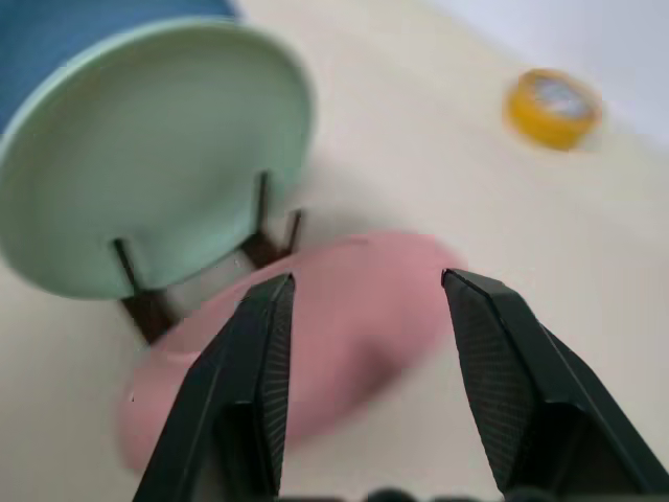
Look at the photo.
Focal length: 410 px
Which has the larger depth value, the point at (138, 55) or the point at (138, 288)?
The point at (138, 288)
From where the camera sits, does the point at (21, 119) lie nearer than the point at (474, 299)? Write 1 for yes and 0 for no.
0
I want to know how far the point at (54, 186) is from the camera. Roughly is fine.
8 inches
Compute the depth of the point at (260, 301) in camera coordinates. Roughly is fine.
3 inches
how about the point at (194, 388), is it farther than 1 inch from the camera
Write 1 for yes and 0 for no.
1
